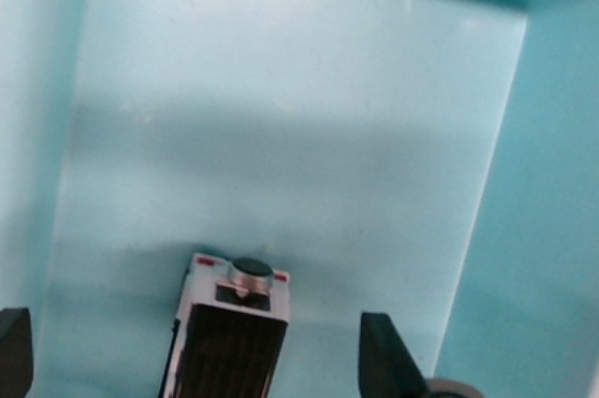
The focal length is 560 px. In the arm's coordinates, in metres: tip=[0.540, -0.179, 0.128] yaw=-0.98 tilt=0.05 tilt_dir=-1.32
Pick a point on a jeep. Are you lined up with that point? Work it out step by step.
Jeep: pixel (223, 366)
Where the gripper would land: (202, 203)
Gap right in the image ≈ 0.008 m
Gap up in the image ≈ -0.062 m
Image right, in the arm's axes = (cos(yaw), sin(yaw)) = (cos(-0.98), sin(-0.98)) = (0.557, -0.830)
Image up, in the arm's axes = (-sin(yaw), cos(yaw)) = (0.830, 0.557)
Move = gap right × image right + gap up × image up = 0.008 × (0.557, -0.830) + (-0.062) × (0.830, 0.557) = (-0.047, -0.041) m
New position = tip + move = (0.540, -0.179) + (-0.047, -0.041) = (0.493, -0.220) m
Length of the move = √((-0.047)² + (-0.041)²) = 0.062 m
Lined up (within 0.02 m)? 0.062 ≥ 0.02, so no
